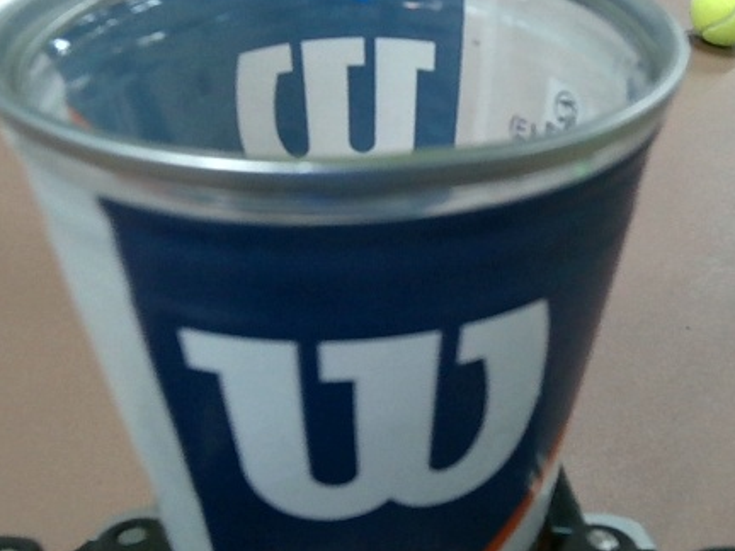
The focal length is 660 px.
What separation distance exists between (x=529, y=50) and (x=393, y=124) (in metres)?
0.03

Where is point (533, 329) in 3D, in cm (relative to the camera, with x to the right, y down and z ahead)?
(1.8, 0.6, 7.0)

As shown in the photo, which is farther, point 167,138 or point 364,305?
point 167,138

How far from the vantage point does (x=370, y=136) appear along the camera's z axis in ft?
0.41

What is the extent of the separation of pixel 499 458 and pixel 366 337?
29 mm

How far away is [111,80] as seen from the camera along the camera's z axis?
0.10m

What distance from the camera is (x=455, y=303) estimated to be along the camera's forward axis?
0.06 m

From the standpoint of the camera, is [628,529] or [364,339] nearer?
[364,339]

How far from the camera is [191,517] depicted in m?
0.09

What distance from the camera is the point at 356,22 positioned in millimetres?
114

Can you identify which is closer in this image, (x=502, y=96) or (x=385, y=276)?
(x=385, y=276)

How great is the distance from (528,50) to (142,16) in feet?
0.20

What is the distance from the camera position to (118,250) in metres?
0.06

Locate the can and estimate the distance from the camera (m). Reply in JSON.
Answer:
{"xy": [356, 347], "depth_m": 0.064}

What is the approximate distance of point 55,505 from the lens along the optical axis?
25.7 cm

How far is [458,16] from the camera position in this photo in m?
0.11

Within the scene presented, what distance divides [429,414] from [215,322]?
0.03 metres

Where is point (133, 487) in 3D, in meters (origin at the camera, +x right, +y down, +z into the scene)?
(-0.089, 0.081, 0.263)
